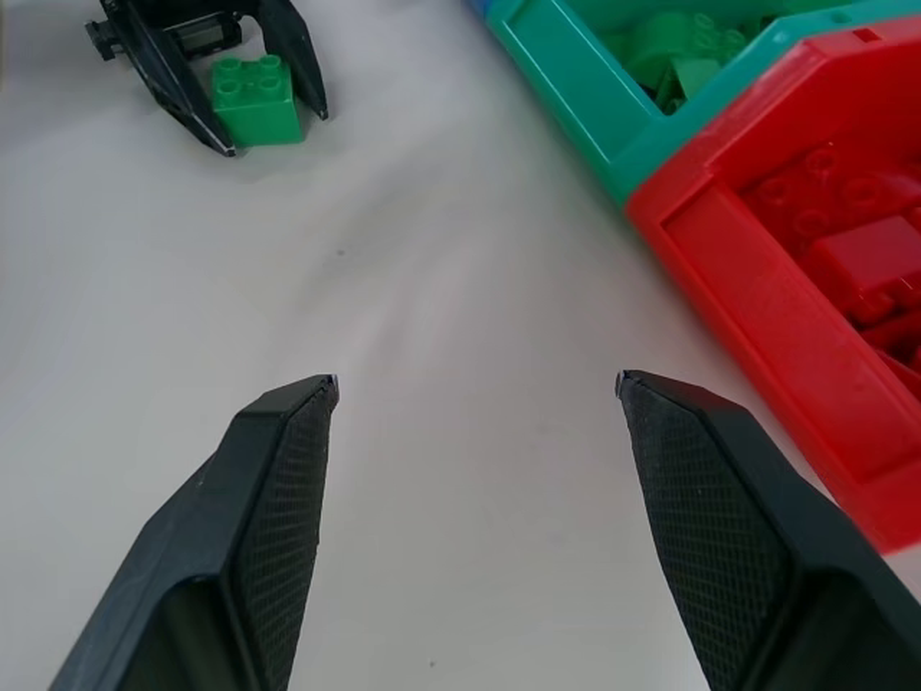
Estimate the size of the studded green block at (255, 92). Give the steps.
True span ≈ 3.5 cm
Opposite edges: (253, 61), (260, 145)
Span in the image = √((260 − 253)² + (145 − 61)²) = 84 px
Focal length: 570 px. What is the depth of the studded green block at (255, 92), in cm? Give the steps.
Distance from the camera = focal length × true span ÷ span in the image = 570 × 3.5 ÷ 84 = 23.8 cm
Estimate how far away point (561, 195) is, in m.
0.229
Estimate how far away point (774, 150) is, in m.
0.173
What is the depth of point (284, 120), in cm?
22.9
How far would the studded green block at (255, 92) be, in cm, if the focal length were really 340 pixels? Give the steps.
Distance from the camera = focal length × true span ÷ span in the image = 340 × 3.5 ÷ 84 = 14.2 cm
